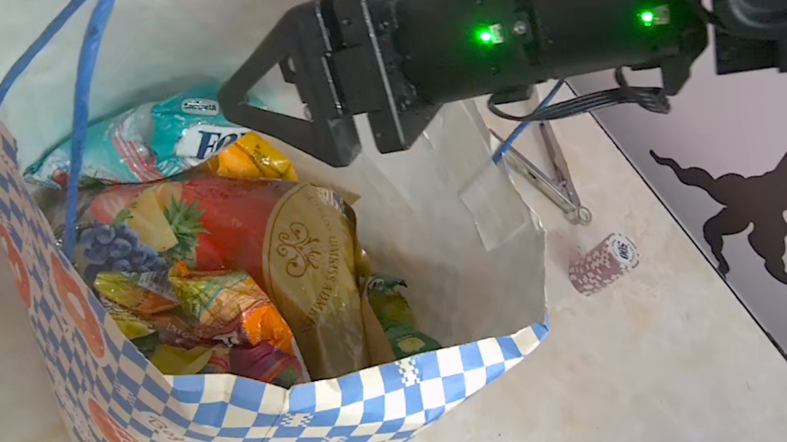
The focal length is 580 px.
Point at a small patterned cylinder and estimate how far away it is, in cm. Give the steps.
Position in the image: (608, 260)
Opposite edges: (573, 285), (632, 244)
Size in the image = √((632 − 573)² + (285 − 244)²) = 72 px
Real size ≈ 7.6 cm
Depth = focal length × real size ÷ size in the image = 580 × 7.6 ÷ 72 = 61.2 cm
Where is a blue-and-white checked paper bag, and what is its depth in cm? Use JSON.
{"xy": [224, 439], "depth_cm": 23.9}
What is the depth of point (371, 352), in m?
0.343
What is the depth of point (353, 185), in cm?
45.9
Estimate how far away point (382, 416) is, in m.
0.250
